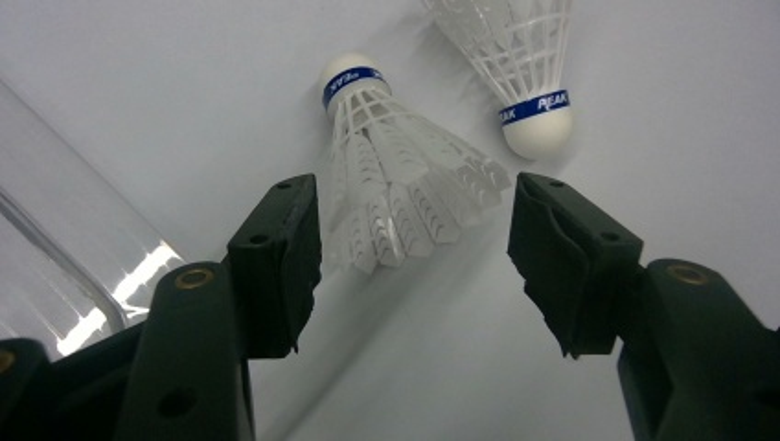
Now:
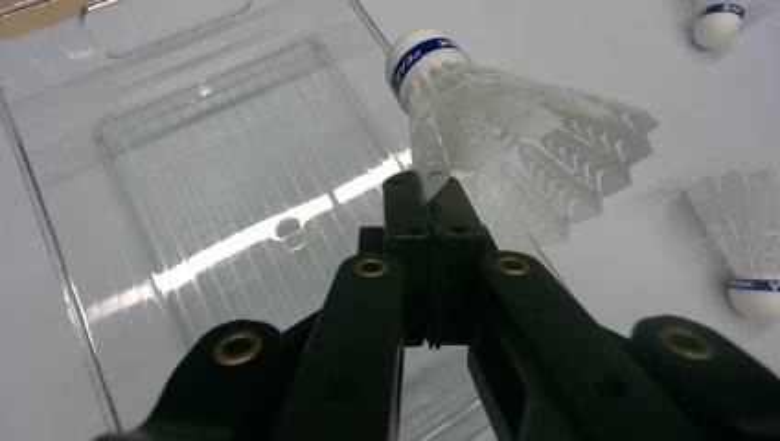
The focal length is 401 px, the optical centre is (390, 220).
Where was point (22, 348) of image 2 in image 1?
out of view
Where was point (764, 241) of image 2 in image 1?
[508, 45]
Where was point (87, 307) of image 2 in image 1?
out of view
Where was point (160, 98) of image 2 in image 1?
out of view
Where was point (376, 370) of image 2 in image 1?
on the gripper
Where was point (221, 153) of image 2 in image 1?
out of view
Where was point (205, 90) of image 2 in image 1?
out of view
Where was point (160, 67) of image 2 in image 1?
out of view
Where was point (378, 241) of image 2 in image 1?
on the gripper
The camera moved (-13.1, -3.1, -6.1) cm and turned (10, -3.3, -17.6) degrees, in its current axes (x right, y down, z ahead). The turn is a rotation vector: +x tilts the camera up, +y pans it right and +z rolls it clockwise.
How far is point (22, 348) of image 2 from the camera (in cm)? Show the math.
In image 1: out of view, so can't triangulate
Depth ≈ 19.6 cm
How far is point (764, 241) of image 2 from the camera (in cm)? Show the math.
In image 1: (508, 45)
Lens distortion: small
Corrected for the turn = (508, 45) rotated by (-10, 3.3, 17.6) degrees = (563, 164)
Shift in x = 563 - 764 = -201 px
Pixels from centre = 563 - 390 = 173 px
Depth = (focal length * move right - pixels from centre * move ahead) / shift = (401 * (-13.1) - 173 * (-6.1)) / (-201) = (-5253.1 - (-1055.3)) / (-201) = -4197.8 / (-201) = 20.9 cm
